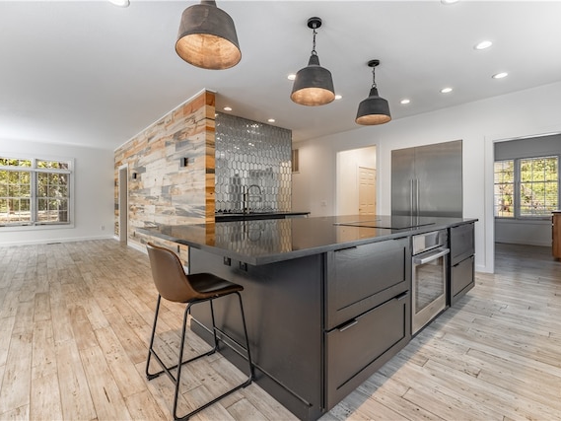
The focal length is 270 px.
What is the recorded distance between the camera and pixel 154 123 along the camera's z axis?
5.54 meters

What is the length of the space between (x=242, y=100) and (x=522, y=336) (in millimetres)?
4288

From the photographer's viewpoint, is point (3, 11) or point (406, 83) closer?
point (3, 11)

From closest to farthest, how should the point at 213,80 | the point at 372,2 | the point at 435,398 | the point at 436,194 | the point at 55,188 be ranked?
the point at 435,398 < the point at 372,2 < the point at 213,80 < the point at 436,194 < the point at 55,188

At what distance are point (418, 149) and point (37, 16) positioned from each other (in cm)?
529

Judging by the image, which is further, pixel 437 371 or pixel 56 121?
pixel 56 121

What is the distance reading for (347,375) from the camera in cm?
145

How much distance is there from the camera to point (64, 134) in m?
6.54

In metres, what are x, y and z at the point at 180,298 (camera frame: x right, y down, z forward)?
(-0.52, 0.46, 1.46)

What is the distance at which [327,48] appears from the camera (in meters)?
2.76

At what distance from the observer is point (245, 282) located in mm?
1785

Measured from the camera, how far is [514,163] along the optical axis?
273 inches

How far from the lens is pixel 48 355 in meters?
2.02

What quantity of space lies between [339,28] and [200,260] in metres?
2.38

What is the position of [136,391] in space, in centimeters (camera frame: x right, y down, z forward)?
(-84, 106, 162)

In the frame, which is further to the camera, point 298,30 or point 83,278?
point 83,278

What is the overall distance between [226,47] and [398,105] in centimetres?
363

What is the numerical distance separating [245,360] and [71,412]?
924 mm

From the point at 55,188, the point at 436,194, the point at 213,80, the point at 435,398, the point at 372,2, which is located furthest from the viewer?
the point at 55,188

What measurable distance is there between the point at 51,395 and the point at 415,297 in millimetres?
2382

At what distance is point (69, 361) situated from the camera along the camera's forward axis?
76.5 inches

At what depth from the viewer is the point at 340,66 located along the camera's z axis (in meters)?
3.12

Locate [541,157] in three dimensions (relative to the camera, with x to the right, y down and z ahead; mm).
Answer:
(6363, -1297, 6462)
